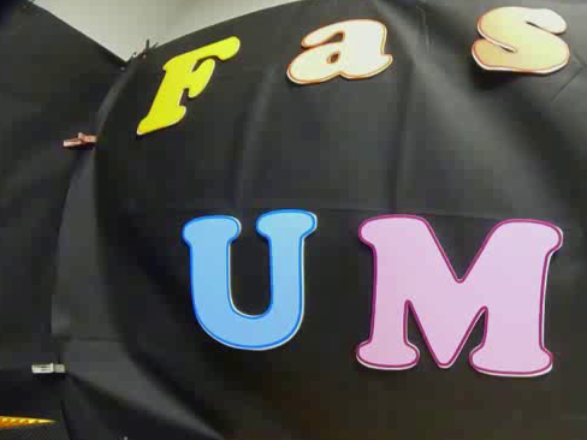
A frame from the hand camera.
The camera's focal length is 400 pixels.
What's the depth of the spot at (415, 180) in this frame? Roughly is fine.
70 cm
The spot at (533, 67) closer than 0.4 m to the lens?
no
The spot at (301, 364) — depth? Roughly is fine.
76 cm
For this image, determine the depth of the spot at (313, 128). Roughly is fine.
83 cm
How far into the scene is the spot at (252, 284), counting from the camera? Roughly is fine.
83 cm
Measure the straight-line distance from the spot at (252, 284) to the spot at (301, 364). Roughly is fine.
22 cm
